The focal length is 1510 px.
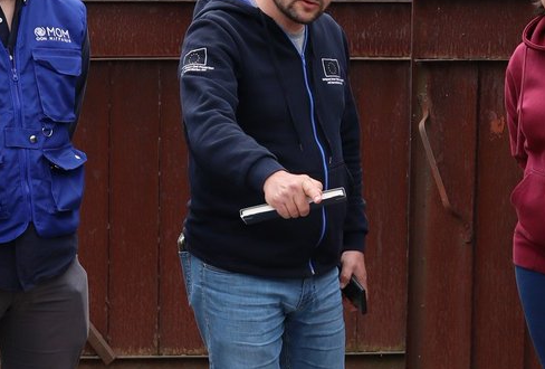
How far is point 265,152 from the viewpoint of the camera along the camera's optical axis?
3801mm

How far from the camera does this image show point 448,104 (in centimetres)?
540

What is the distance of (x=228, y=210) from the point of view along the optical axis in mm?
4049

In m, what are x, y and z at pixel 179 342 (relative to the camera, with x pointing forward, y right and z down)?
(6.88, -0.42, 0.72)

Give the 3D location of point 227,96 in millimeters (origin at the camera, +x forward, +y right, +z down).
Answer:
(3962, -117, -228)

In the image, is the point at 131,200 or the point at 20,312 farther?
the point at 131,200

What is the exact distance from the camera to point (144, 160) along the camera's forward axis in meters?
6.80

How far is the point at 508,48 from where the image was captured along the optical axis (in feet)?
17.2

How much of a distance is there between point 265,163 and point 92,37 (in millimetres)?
3149

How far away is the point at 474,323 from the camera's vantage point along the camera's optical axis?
5365mm

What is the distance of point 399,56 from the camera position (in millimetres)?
6579

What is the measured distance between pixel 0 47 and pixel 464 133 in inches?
76.1

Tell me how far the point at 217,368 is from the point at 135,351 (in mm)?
2885

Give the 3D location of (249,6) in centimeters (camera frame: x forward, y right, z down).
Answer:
(406, -6, -48)

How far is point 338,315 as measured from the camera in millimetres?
4260

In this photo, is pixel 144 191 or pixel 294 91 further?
pixel 144 191

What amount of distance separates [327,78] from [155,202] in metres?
2.70

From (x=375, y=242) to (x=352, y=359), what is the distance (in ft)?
1.80

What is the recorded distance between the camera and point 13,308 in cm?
413

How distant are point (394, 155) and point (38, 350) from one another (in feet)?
9.51

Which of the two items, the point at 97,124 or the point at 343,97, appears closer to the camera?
the point at 343,97
